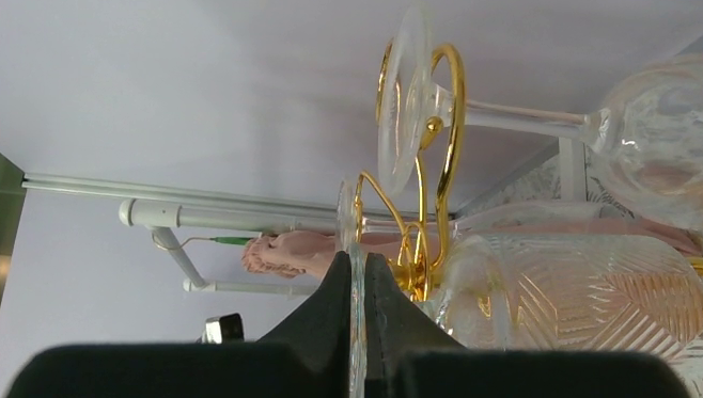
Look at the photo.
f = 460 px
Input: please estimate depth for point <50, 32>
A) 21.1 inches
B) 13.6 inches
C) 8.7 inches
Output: A)
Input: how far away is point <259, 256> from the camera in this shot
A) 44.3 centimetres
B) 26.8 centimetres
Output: A)
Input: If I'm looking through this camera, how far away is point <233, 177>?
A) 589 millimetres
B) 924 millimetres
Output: B)
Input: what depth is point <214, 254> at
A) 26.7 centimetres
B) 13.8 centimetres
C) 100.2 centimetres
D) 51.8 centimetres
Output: C)
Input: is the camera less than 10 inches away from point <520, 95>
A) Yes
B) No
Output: B)
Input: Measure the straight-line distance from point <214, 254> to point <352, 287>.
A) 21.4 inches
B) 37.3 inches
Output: B)
